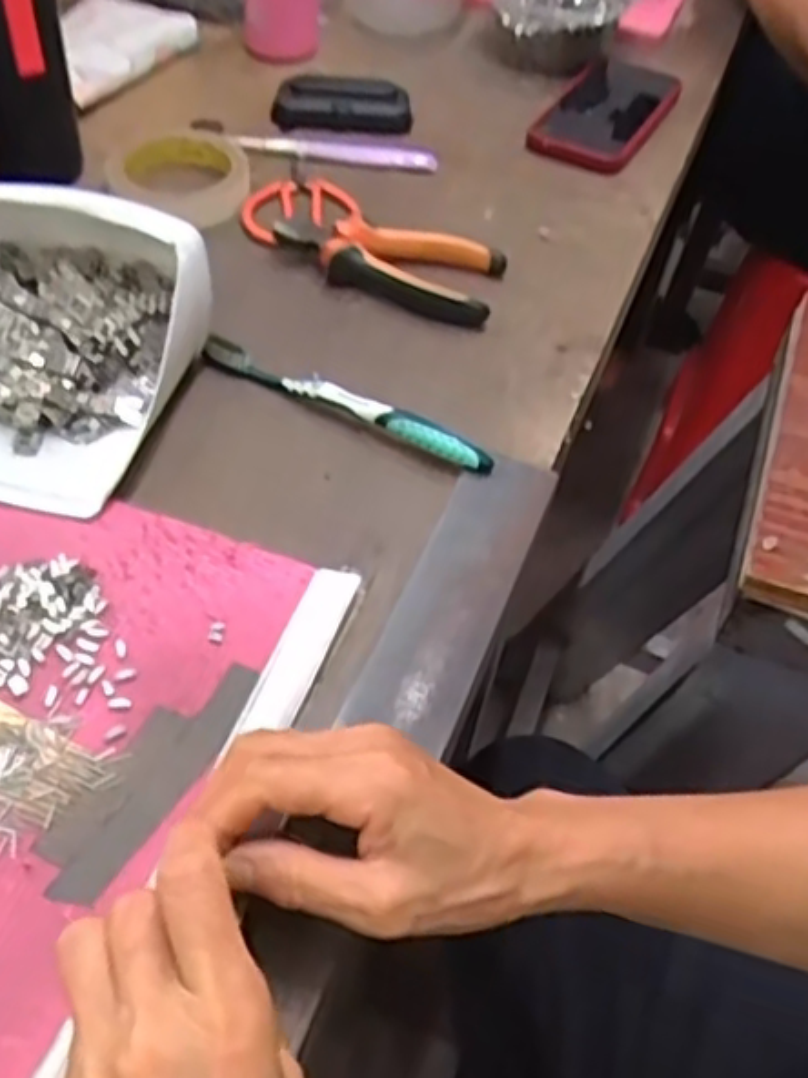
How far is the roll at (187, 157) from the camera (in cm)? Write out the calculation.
Edges: (106, 177), (249, 177)
Physical span parallel to the image plane ~ 10.4 cm
Span in the image = 249 - 106 = 143 px
Focal length ~ 1020 px
Distance = focal length * physical span / span in the image = 1020 * 10.4 / 143 = 74.2 cm
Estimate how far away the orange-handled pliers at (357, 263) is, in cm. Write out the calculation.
Edges: (242, 206), (490, 308)
Physical span parallel to the image plane ~ 18.0 cm
Span in the image = sqrt((490 - 242)**2 + (308 - 206)**2) = 268 px
Distance = focal length * physical span / span in the image = 1020 * 18.0 / 268 = 68.5 cm
